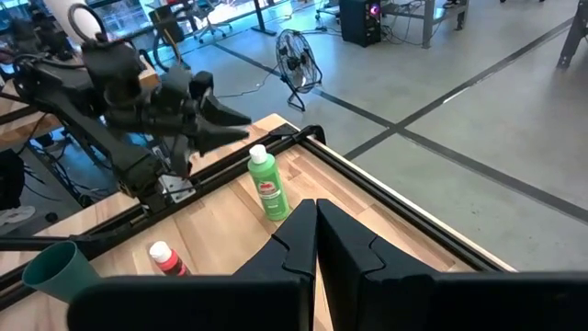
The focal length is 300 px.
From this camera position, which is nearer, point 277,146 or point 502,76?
point 277,146

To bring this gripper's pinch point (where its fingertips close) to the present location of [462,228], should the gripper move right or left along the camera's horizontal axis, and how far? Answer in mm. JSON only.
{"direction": "right", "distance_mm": 824}

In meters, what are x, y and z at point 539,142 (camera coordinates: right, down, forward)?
(1.498, -0.130, 1.789)

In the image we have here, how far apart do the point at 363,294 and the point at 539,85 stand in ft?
9.499

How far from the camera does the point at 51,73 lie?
0.493 m

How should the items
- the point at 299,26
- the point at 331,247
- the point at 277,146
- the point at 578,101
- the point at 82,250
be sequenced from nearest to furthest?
the point at 331,247 < the point at 82,250 < the point at 277,146 < the point at 578,101 < the point at 299,26

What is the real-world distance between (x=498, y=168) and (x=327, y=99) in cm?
145.6

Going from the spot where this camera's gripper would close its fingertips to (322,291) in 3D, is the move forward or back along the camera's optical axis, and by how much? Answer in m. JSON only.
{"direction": "forward", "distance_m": 0.359}

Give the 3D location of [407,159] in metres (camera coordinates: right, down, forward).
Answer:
(0.734, -0.026, 1.904)

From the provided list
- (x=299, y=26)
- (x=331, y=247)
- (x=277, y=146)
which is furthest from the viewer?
(x=299, y=26)

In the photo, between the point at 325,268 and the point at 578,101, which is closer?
the point at 325,268

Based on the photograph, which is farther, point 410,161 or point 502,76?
point 502,76

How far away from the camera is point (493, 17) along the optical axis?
132.49 inches

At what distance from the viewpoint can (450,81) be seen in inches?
99.23

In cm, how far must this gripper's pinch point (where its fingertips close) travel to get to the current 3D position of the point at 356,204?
49.8

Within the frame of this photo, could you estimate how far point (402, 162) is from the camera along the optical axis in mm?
1899

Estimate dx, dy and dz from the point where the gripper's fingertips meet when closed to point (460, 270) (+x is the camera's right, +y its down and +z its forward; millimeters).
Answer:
(245, 144, 340)

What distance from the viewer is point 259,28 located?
4882 millimetres

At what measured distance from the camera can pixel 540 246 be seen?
1308 millimetres

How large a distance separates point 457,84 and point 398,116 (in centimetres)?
66.3

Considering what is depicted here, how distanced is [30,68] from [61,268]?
352 mm

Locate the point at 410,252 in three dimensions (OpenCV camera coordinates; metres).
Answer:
(0.194, 0.146, 0.490)

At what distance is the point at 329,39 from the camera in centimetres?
392.0

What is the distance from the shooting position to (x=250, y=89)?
320.0cm

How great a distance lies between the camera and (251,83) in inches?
130.67

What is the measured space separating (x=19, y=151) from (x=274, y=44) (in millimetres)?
3435

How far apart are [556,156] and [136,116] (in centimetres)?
212.8
